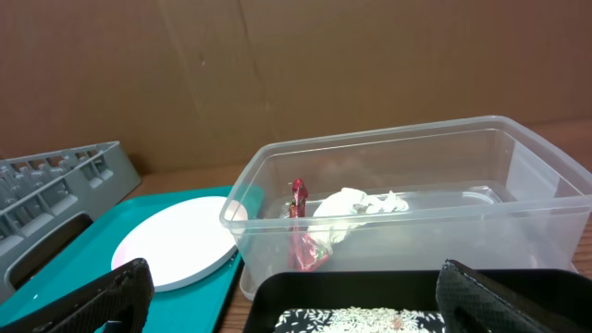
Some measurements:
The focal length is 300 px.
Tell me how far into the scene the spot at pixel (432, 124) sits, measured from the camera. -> Somewhere near 389 millimeters.
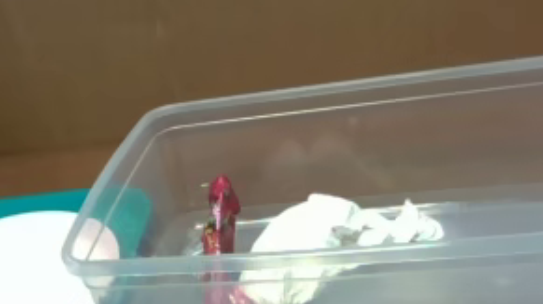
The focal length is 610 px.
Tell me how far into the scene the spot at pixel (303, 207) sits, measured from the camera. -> Somewhere near 401 millimeters.
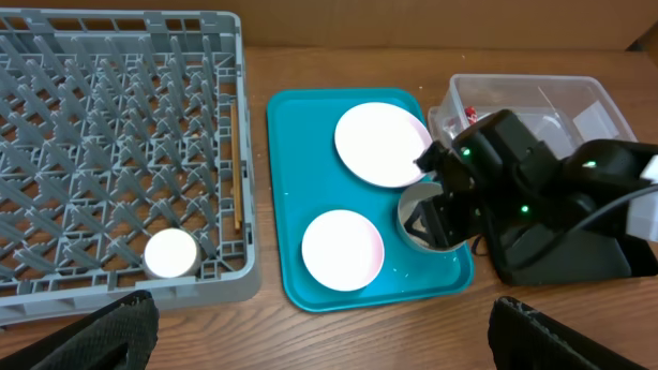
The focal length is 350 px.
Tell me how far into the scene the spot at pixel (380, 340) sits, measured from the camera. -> Somewhere near 497 millimeters.
